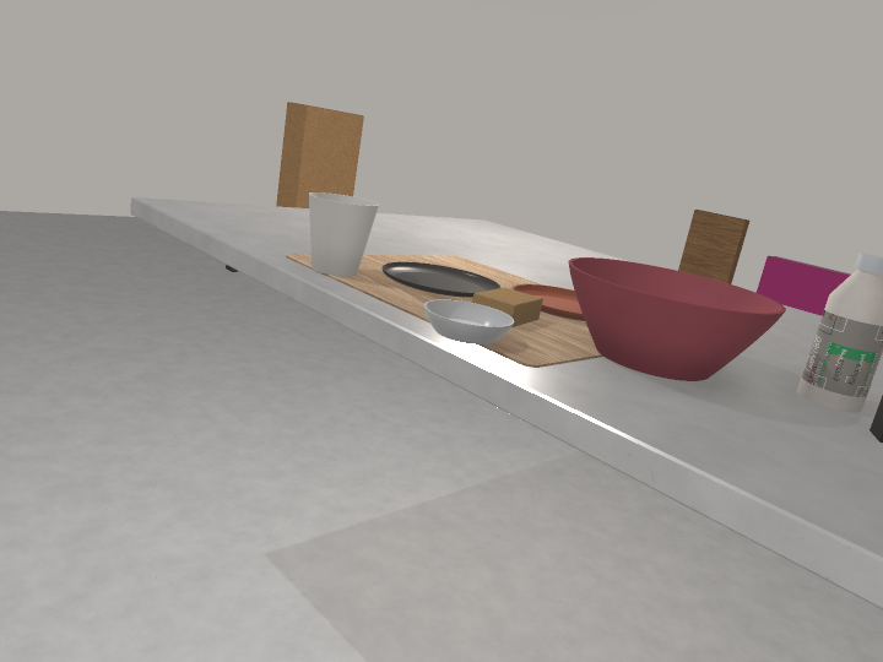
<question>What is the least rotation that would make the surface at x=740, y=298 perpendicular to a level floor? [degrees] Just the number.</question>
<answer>23</answer>
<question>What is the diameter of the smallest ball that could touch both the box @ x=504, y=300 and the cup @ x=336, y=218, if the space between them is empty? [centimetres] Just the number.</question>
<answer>15.6</answer>
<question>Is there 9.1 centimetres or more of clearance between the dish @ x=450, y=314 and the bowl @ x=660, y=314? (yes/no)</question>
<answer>No.</answer>
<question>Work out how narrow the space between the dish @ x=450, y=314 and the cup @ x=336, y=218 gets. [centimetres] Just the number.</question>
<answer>15.9</answer>
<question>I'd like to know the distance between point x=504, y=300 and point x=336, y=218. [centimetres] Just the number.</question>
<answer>20.9</answer>
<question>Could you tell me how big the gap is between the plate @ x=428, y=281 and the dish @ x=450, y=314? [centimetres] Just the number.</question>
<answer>8.0</answer>
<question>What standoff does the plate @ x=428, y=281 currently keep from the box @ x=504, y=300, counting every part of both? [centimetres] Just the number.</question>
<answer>2.0</answer>
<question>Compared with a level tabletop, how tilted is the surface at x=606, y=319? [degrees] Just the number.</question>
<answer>59</answer>
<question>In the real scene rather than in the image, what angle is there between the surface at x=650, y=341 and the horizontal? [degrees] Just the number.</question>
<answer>58</answer>
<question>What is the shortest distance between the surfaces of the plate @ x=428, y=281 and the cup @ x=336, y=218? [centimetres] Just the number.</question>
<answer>2.6</answer>
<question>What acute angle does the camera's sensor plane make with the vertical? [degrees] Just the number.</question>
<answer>16</answer>
